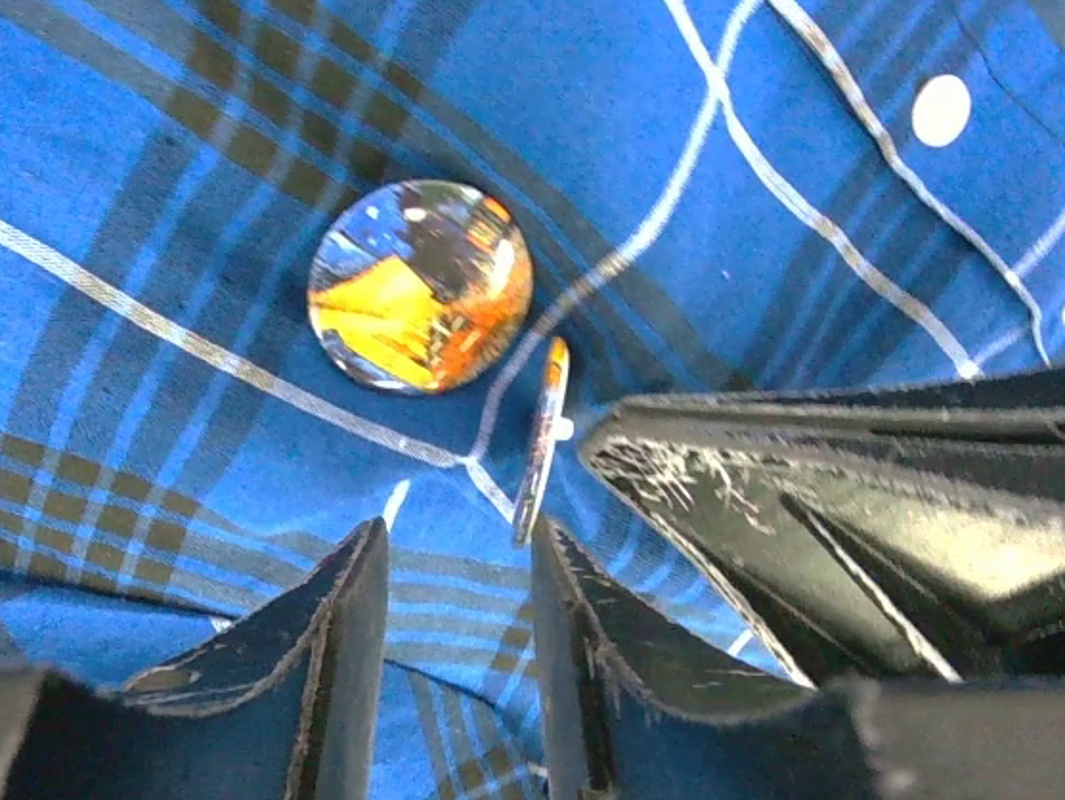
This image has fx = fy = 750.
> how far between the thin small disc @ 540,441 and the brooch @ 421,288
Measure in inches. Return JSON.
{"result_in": 1.5}
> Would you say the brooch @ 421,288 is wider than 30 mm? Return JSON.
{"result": true}
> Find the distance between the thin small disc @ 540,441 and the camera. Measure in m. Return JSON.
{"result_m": 0.152}
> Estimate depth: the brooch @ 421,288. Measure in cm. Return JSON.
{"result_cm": 14.0}
